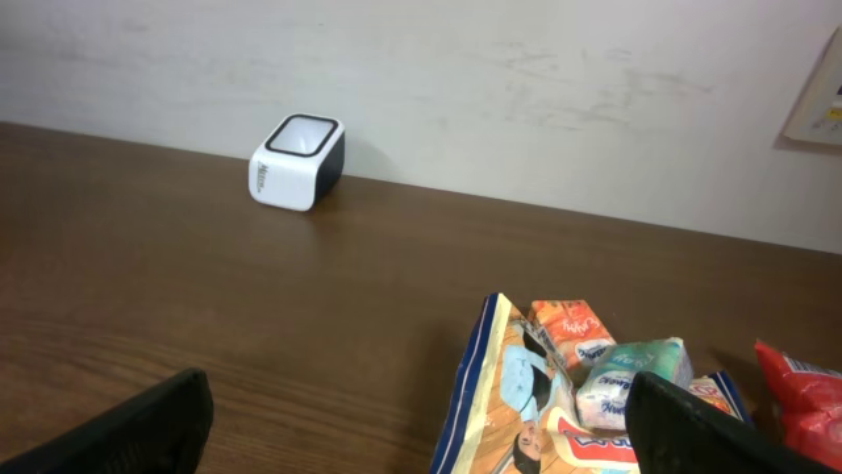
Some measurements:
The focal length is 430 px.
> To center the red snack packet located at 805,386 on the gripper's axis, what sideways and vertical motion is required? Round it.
27 centimetres to the right / 15 centimetres down
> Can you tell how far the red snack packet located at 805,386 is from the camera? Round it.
Around 30 centimetres
